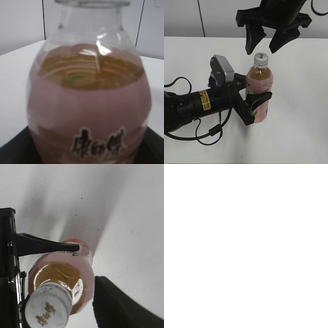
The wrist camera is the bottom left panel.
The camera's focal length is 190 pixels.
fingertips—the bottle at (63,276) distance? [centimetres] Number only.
2.6
